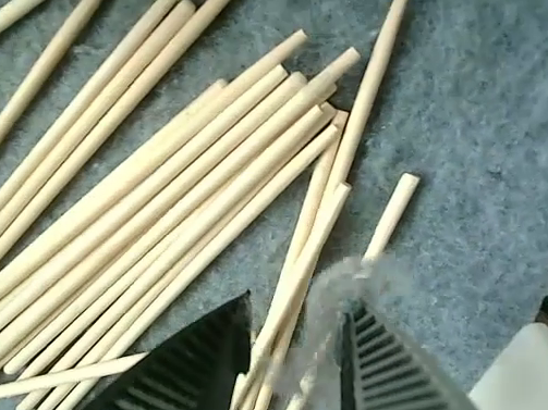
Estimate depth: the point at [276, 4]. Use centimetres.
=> 15.7
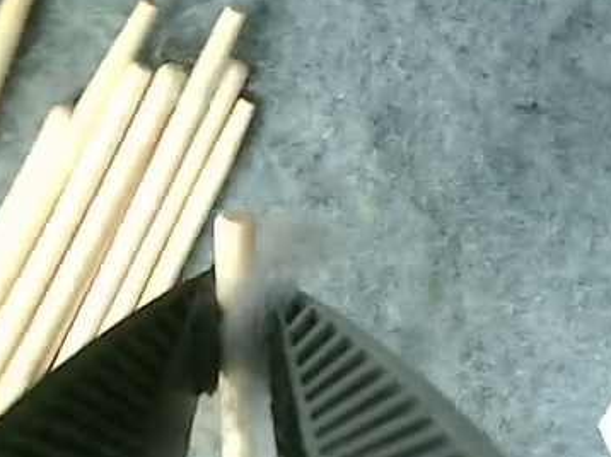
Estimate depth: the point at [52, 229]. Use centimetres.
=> 17.0
